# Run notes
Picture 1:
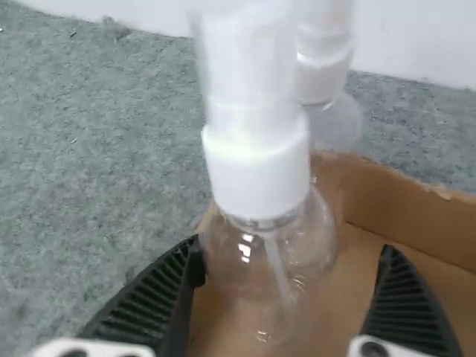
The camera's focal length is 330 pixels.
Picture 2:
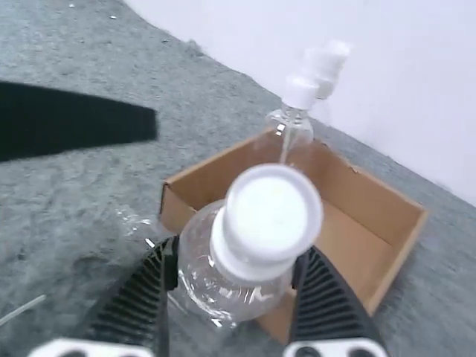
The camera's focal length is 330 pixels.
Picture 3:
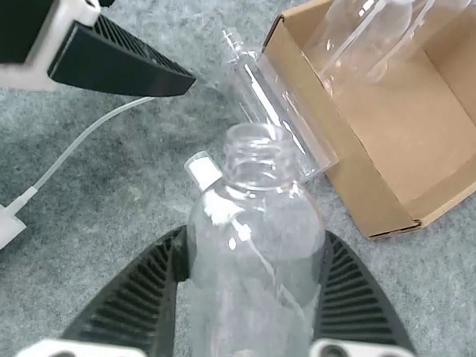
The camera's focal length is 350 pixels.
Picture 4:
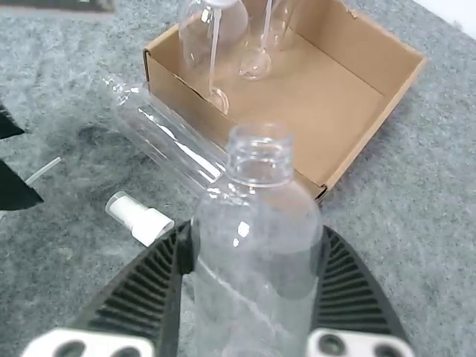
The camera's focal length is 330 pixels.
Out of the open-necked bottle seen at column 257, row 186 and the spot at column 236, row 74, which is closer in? The closer one is the open-necked bottle seen at column 257, row 186.
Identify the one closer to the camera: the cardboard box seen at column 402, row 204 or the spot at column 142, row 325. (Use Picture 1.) Closer: the spot at column 142, row 325
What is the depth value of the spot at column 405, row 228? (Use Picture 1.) It's roughly 0.187 m from the lens.
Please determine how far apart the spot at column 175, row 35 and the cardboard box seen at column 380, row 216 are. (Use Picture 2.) roughly 0.441 m
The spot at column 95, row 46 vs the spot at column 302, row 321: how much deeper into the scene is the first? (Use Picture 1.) Something like 0.198 m.
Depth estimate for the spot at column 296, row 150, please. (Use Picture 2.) 0.273 m from the camera.
